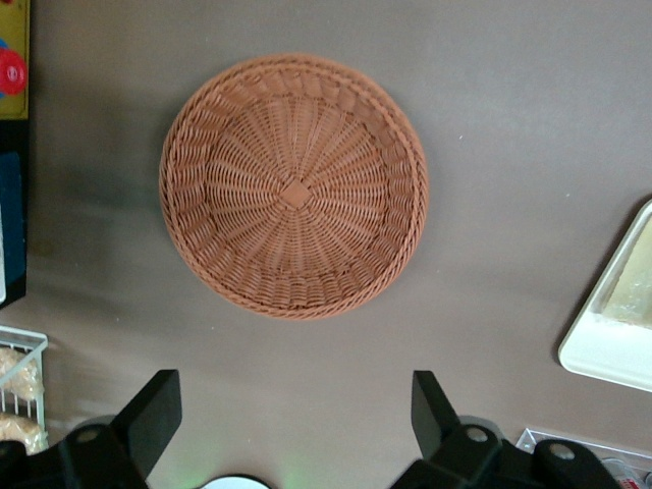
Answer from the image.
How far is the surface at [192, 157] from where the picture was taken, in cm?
around 44.1 cm
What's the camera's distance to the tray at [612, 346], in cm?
around 54.1 cm
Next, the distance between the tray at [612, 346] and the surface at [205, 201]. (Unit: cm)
around 57.8 cm
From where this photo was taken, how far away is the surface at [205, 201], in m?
around 0.479 m
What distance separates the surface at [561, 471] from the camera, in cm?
around 8.9 cm
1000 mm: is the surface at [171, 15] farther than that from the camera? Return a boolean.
false
